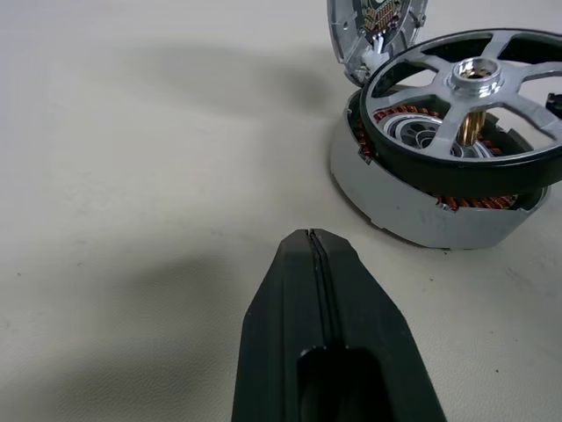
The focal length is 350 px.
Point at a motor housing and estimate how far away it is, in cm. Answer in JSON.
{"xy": [422, 207], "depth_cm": 12.7}
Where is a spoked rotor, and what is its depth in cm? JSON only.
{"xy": [464, 114], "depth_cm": 11.6}
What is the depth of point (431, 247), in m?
0.141
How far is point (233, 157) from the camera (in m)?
0.163
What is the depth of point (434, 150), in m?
0.112
